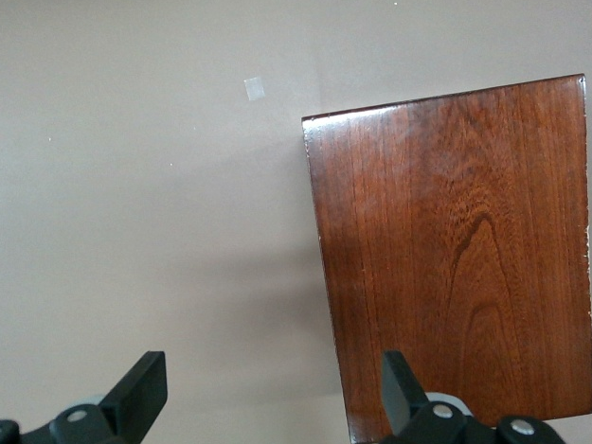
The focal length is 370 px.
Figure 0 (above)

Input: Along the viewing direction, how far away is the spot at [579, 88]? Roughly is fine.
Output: Around 32cm.
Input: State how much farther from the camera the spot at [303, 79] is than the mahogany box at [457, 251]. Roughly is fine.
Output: Roughly 18cm farther from the camera.
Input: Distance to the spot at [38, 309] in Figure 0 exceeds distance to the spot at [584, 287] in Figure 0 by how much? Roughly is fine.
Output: 23cm more distance.
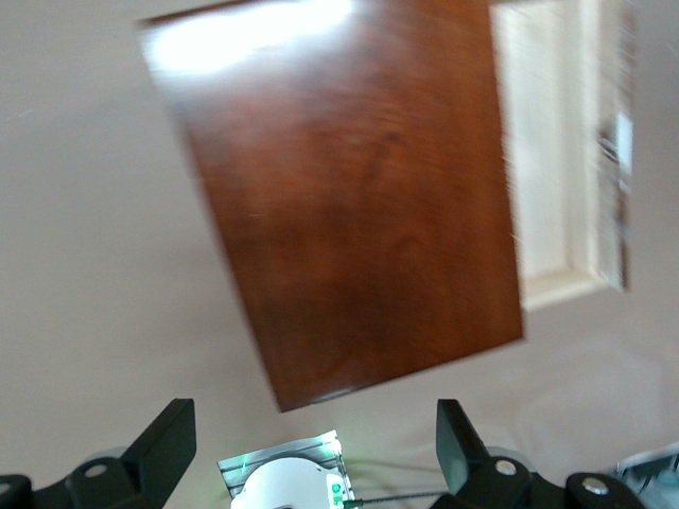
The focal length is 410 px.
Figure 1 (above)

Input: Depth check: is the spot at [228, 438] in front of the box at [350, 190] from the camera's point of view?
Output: No
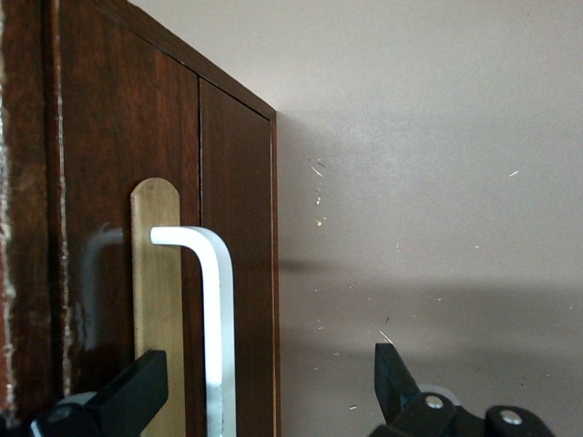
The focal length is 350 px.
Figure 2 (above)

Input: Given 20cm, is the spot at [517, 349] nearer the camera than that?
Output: No
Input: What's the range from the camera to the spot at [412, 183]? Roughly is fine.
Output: Somewhere near 26cm.
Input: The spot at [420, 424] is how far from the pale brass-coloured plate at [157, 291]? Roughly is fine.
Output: Around 11cm.
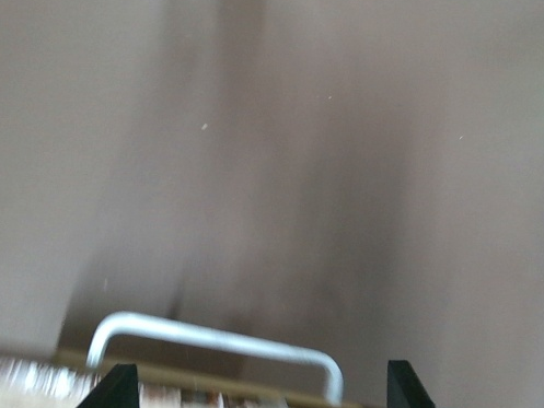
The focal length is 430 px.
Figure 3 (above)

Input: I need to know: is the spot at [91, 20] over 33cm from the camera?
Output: Yes
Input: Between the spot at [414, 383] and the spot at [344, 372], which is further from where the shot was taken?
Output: That would be the spot at [344, 372].
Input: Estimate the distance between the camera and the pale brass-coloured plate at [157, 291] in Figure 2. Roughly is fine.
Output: It's 15cm away.
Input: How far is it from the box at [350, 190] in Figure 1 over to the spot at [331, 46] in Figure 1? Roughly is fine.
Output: Around 11cm.
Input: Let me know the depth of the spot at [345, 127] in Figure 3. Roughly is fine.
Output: About 50cm from the camera.
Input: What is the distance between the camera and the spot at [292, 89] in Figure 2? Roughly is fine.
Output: Maybe 29cm.
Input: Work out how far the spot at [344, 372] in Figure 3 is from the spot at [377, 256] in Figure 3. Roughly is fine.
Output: It comes to 13cm.
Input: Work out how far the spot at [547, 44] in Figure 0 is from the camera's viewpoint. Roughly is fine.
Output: 52cm or so.
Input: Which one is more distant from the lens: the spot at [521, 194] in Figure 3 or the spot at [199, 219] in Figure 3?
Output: The spot at [521, 194] in Figure 3 is deeper.
